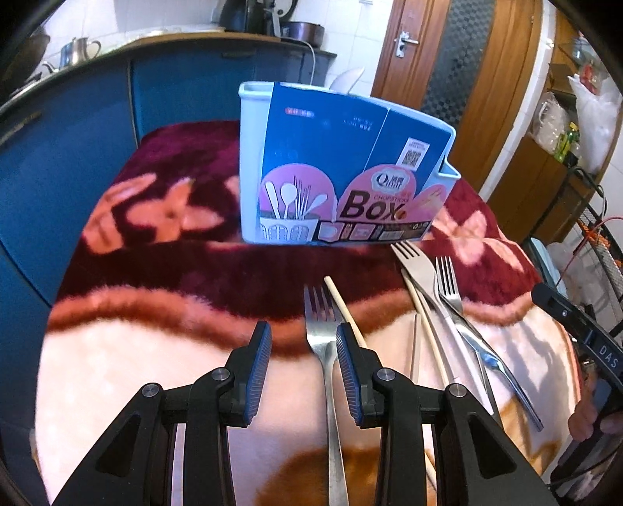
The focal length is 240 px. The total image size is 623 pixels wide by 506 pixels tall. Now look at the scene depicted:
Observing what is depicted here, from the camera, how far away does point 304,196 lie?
15.5 cm

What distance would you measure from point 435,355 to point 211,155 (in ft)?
1.066

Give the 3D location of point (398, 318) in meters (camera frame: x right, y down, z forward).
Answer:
(0.065, 0.037, 0.159)

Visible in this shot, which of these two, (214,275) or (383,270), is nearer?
(214,275)

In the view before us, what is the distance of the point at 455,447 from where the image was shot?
43 millimetres

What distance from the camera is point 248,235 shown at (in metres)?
0.188

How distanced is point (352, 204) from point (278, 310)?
88mm

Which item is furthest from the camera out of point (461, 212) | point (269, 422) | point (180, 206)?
point (461, 212)

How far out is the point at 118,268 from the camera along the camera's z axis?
0.486 ft

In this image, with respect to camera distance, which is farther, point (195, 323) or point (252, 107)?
point (195, 323)

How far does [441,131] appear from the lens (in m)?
0.124

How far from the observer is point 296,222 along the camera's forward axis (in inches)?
6.87

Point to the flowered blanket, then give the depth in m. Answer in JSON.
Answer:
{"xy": [155, 350], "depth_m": 0.119}

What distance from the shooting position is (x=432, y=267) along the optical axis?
0.591 feet

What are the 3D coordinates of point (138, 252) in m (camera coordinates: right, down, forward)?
(-0.136, -0.011, 0.161)

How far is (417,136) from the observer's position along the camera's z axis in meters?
0.126

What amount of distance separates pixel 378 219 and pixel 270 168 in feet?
0.309

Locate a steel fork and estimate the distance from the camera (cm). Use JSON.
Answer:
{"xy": [319, 311], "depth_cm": 15.3}

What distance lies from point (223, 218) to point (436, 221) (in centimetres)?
26.0
